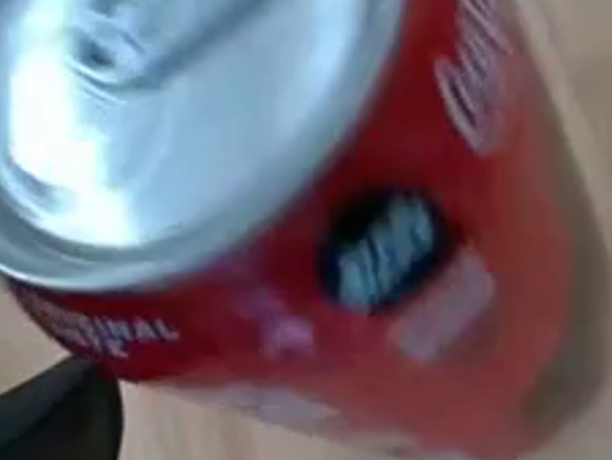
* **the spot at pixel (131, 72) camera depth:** 3 in
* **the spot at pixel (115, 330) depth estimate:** 3 in
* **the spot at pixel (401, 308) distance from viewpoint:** 3 in
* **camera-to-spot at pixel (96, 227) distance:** 3 in
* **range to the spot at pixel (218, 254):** 3 in
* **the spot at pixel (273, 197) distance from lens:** 3 in
